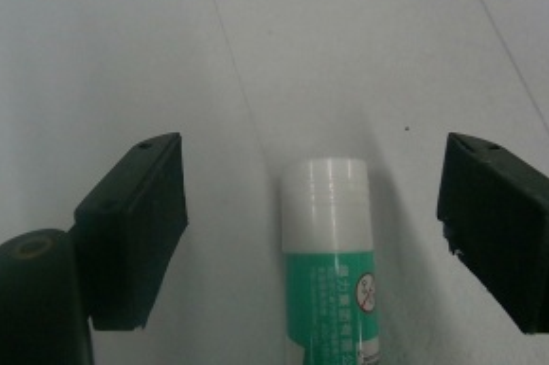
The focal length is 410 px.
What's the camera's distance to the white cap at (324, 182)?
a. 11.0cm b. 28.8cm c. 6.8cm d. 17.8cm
a

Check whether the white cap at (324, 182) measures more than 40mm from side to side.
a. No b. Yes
a

